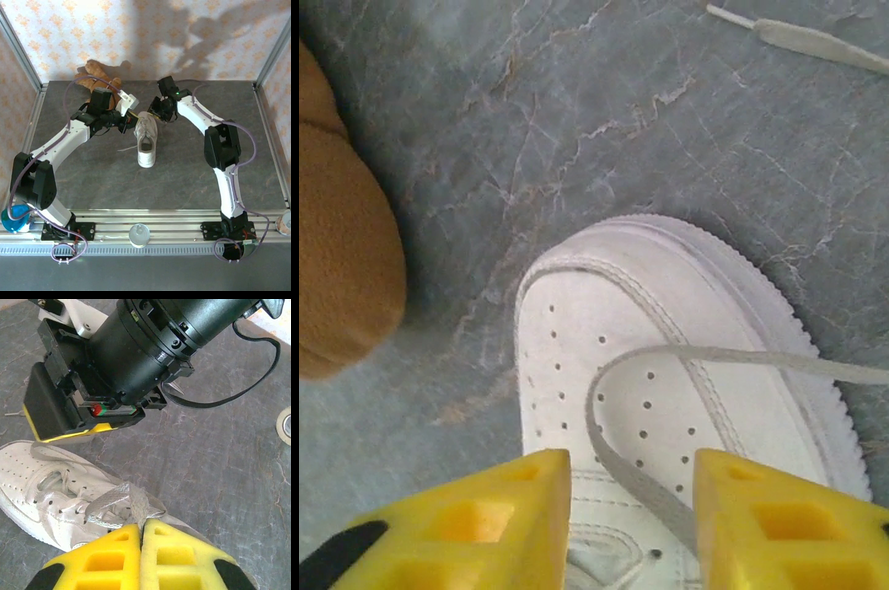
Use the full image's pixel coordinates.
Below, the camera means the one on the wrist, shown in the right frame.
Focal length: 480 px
Is the teddy bear near 303,222 leftward or rightward of the gripper? Reply in plain English.
=> For alignment with the teddy bear near 303,222, the direction of travel is left.
Tell me whether the jaws would still fall short of the teddy bear near 303,222 once pushed 190mm along their axis. Write 1 for yes and 0 for no.
=> 0
